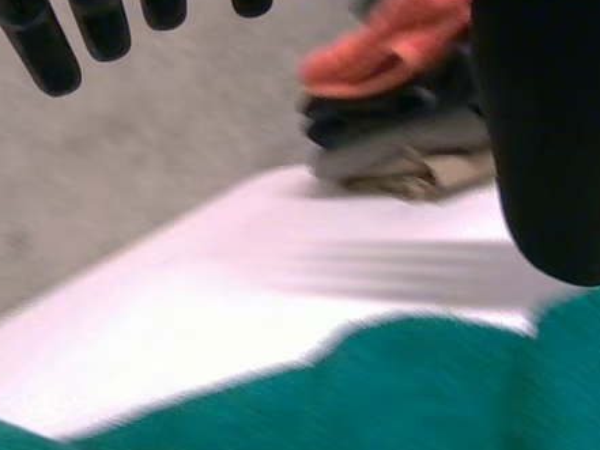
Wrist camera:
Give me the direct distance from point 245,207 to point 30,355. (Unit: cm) 34 centimetres
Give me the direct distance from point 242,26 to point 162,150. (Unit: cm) 29 centimetres
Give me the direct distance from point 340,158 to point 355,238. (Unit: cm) 13 centimetres
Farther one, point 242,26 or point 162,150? Point 242,26
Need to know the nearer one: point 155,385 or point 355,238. Point 155,385
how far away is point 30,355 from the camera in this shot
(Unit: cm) 46 centimetres
